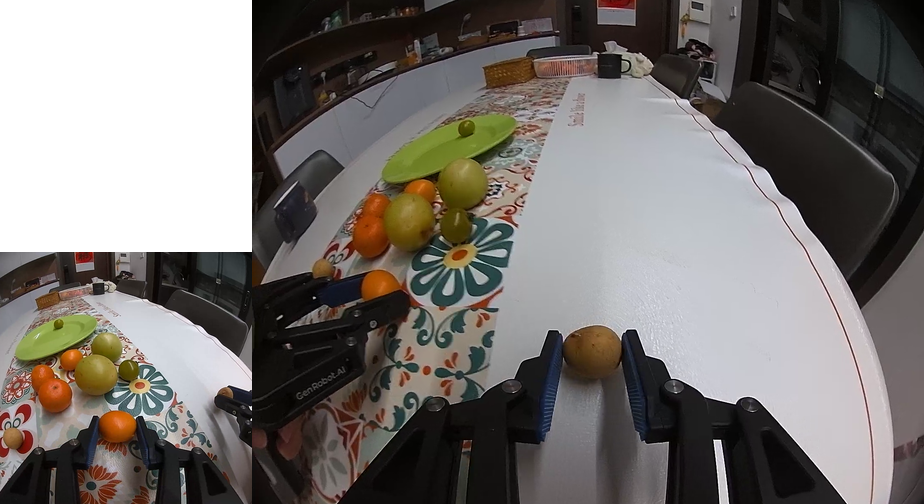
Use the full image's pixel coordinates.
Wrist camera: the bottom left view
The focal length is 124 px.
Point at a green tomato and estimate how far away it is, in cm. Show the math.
Location: (129, 369)
Endpoints: (128, 359), (128, 381)
Size in the image = 381 - 359 = 22 px
True size ≈ 2.9 cm
Depth = focal length × true size / size in the image = 124 × 2.9 / 22 = 16.3 cm
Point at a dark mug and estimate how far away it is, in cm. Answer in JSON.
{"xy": [98, 288], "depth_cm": 63.3}
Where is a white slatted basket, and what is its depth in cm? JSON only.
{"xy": [75, 292], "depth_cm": 63.9}
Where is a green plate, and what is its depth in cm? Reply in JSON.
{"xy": [43, 342], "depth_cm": 24.9}
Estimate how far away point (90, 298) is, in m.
0.604
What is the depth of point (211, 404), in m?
0.142
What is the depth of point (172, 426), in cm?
12.7
